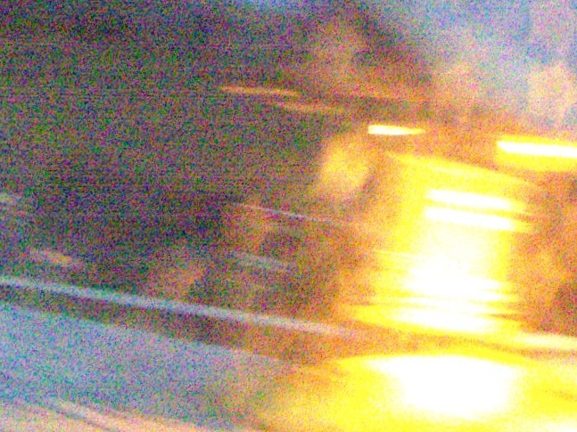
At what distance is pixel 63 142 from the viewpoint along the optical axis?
16.1 m

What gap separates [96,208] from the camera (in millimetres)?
12305

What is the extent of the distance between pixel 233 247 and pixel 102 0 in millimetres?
7216

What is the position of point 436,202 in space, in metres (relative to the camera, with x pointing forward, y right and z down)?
(6.00, 1.01, -0.09)

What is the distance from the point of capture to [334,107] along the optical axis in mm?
5970

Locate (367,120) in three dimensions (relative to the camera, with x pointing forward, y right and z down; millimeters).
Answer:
(5858, 527, -606)

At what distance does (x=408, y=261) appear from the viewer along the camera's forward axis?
5829mm

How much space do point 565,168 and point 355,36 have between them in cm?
207

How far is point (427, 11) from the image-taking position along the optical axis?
5356mm

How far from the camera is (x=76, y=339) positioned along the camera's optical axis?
7.81 meters

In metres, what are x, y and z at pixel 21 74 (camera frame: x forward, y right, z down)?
(16.90, -4.41, -2.36)

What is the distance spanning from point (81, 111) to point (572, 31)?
11396mm

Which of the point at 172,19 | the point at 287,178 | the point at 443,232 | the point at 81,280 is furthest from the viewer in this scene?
the point at 172,19

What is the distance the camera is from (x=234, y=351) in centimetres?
824

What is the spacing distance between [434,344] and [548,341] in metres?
1.97

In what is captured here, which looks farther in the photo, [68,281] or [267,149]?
[267,149]

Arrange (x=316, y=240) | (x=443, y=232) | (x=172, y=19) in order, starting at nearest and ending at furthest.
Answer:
(x=443, y=232), (x=316, y=240), (x=172, y=19)

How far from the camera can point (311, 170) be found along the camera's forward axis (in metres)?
13.0

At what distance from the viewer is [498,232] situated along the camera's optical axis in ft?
22.0

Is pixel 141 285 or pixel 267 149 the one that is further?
pixel 267 149

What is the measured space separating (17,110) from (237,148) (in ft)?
16.4

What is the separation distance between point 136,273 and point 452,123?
6145 millimetres

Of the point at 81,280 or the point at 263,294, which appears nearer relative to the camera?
the point at 263,294
